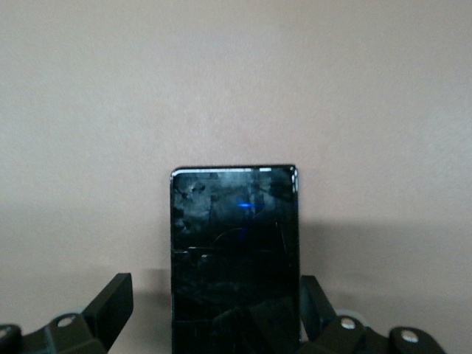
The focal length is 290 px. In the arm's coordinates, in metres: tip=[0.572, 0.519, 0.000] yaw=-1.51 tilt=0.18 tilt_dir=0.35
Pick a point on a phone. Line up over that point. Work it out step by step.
Phone: pixel (234, 252)
Going straight down, the gripper lands at: (219, 282)
Error right in the image ≈ 0.010 m
Error up in the image ≈ 0.017 m
Image right, in the arm's axes = (cos(yaw), sin(yaw)) = (cos(-1.51), sin(-1.51)) = (0.061, -0.998)
Image up, in the arm's axes = (-sin(yaw), cos(yaw)) = (0.998, 0.061)
Move = error right * image right + error up * image up = 0.010 * (0.061, -0.998) + 0.017 * (0.998, 0.061) = (0.018, -0.009) m
New position = tip + move = (0.572, 0.519) + (0.018, -0.009) = (0.590, 0.510) m
Length of the move = sqrt(0.018^2 + (-0.009)^2) = 0.02012 m
Lined up already (within 0.02 m)? 0.02012 >= 0.02, so no
